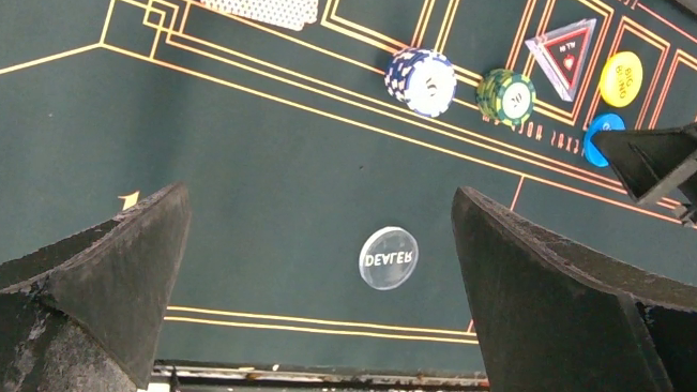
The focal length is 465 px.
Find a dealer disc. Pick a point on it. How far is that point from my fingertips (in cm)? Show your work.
Where the fingertips would meet: pixel (320, 195), depth ≈ 14.9 cm
Dealer disc: pixel (387, 256), depth ≈ 36.0 cm
Ahead = object depth - fingertip depth = 36.0 - 14.9 = 21.1 cm
Right of the fingertips ≈ 5.1 cm
Down from the fingertips ≈ 7.3 cm
Distance = √(ahead² + right² + down²) = √(21.1² + 5.1² + 7.3²) = 22.9 cm
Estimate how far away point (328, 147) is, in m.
0.324
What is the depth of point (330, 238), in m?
0.339
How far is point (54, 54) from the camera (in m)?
0.249
